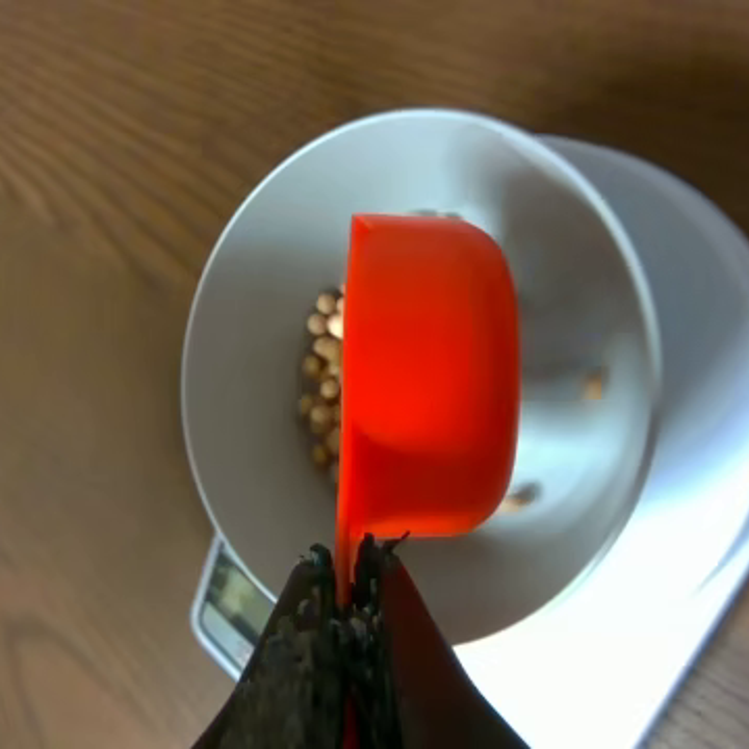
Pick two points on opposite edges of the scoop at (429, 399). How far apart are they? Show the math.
Actual size ≈ 2.7 cm
Endpoints: (343, 396), (520, 403)
Size in pixels = √((520 - 343)² + (403 - 396)²) = 177 px
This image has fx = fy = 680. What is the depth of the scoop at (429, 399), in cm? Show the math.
Depth = focal length × actual size / size in pixels = 680 × 2.7 / 177 = 10.4 cm
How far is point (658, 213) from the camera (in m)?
0.160
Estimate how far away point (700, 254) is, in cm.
15.5
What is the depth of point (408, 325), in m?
0.098
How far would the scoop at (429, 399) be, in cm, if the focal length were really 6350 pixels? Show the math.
Depth = focal length × actual size / size in pixels = 6350 × 2.7 / 177 = 96.9 cm
